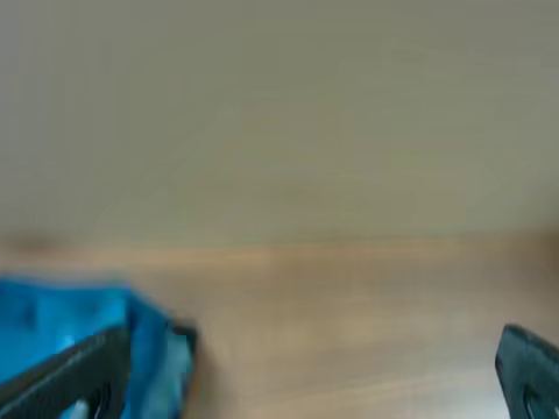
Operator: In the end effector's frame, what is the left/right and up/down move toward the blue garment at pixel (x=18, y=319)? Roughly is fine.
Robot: 0.29 m to the left and 0.18 m down
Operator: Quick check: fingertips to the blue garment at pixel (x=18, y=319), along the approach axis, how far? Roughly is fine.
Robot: ~0.20 m
